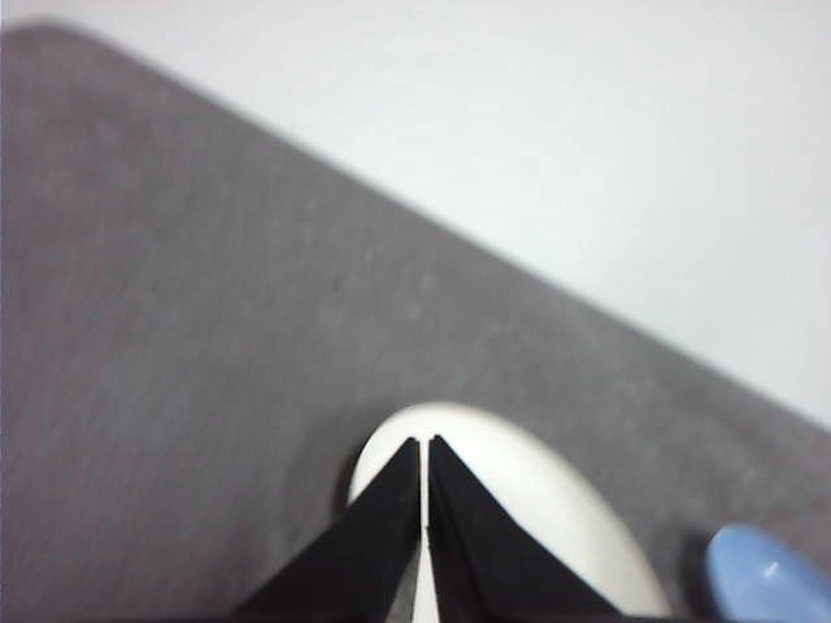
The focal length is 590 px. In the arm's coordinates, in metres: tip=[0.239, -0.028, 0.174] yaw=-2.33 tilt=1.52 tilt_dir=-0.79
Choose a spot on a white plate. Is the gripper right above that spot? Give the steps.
White plate: at (545, 506)
Going straight down, the gripper lands: below the image
Gap right in the image ≈ 0.162 m
Gap up in the image ≈ 0.199 m
Image right, in the arm's axes = (cos(yaw), sin(yaw)) = (cos(-2.33), sin(-2.33)) = (-0.688, -0.725)
Image up, in the arm's axes = (-sin(yaw), cos(yaw)) = (0.725, -0.688)
Move = gap right · image right + gap up · image up = 0.162 · (-0.688, -0.725) + 0.199 · (0.725, -0.688) = (0.033, -0.254) m
Goal = tip + move = (0.239, -0.028) + (0.033, -0.254) = (0.272, -0.282) m
Distance to move = √(0.033² + (-0.254)²) = 0.256 m
Lined up (within 0.02 m)? 0.256 ≥ 0.02, so no
